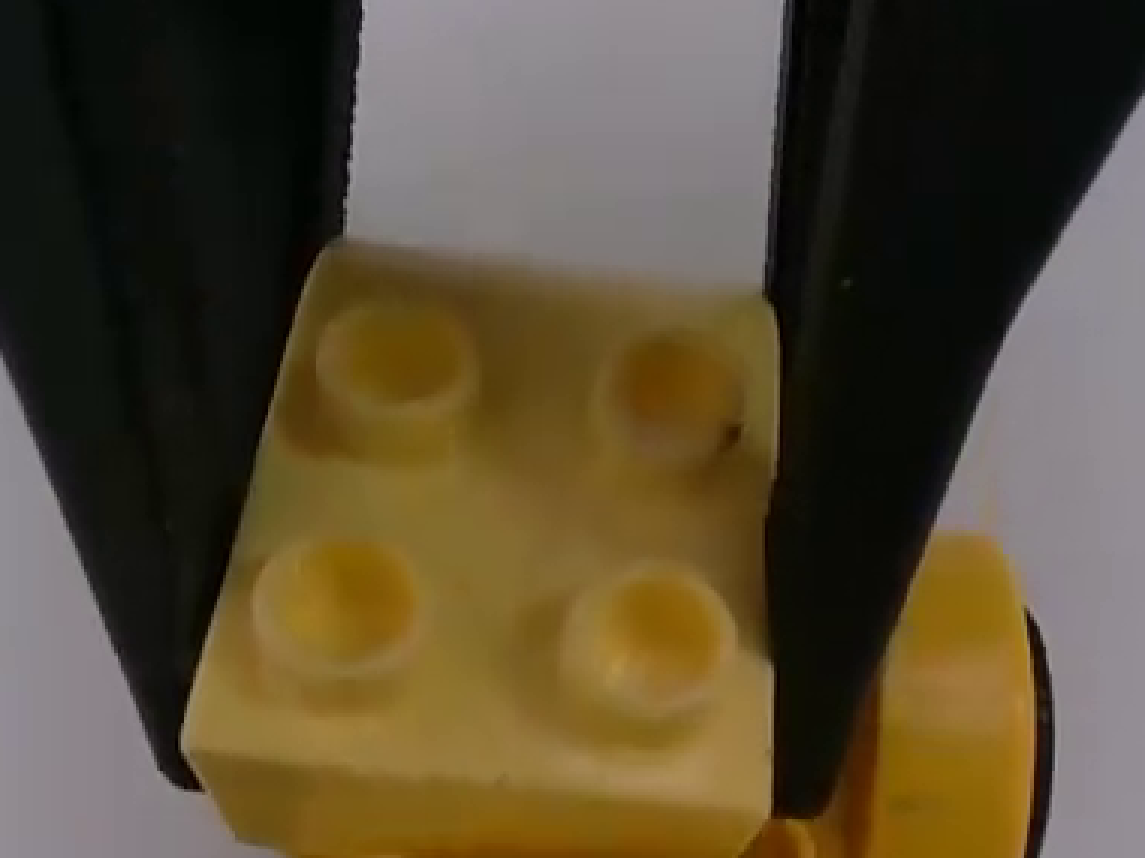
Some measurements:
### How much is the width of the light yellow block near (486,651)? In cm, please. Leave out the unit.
3.1

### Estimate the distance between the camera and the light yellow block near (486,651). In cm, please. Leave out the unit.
6.9

